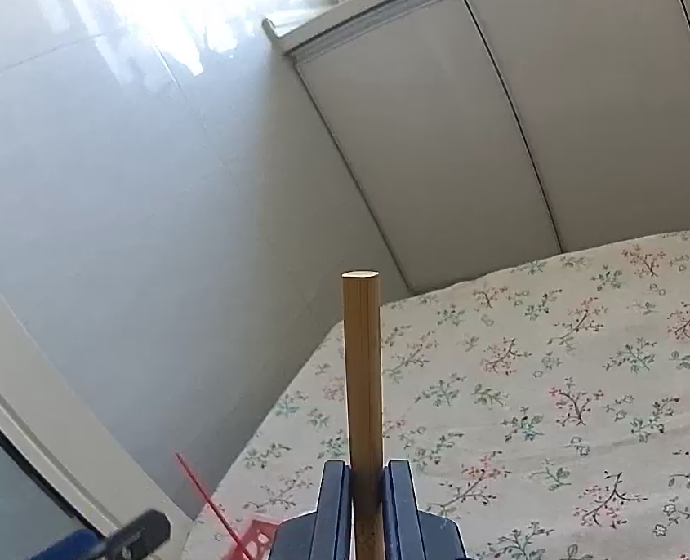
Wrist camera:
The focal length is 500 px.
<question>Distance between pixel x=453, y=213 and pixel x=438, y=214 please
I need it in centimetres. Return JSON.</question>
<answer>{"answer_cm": 3.7}</answer>
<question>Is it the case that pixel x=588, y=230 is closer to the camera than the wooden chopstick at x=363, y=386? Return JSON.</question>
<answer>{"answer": false}</answer>
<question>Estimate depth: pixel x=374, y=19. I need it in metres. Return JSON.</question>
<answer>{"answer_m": 0.930}</answer>
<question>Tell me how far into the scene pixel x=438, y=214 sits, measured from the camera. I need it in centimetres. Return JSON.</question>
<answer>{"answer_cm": 112.4}</answer>
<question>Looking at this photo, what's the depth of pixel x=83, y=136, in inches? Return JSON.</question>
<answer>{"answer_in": 23.8}</answer>
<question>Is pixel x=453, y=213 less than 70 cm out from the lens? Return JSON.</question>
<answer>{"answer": false}</answer>
